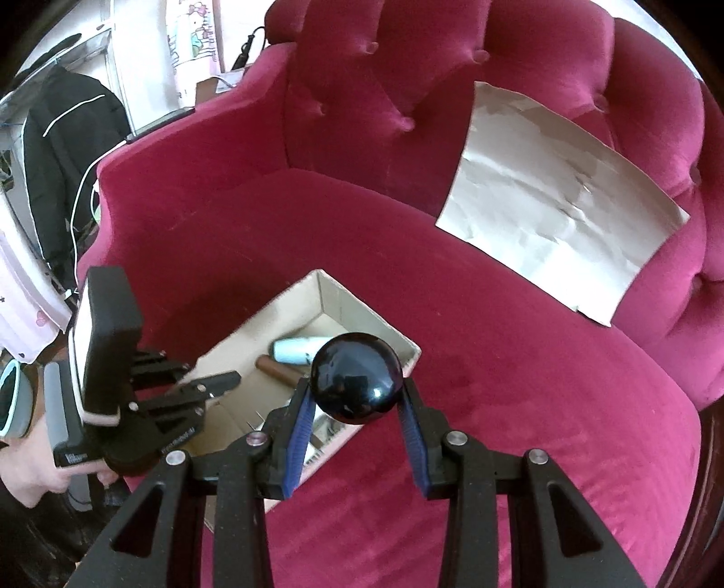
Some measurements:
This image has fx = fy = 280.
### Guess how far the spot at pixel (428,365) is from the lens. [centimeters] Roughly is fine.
27

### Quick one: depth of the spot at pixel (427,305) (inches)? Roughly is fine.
12

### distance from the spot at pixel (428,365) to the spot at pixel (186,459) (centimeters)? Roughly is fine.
24

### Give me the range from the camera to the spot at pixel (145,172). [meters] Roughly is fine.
0.33

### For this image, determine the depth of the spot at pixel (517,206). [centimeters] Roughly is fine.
31

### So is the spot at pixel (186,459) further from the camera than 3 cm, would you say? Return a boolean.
True

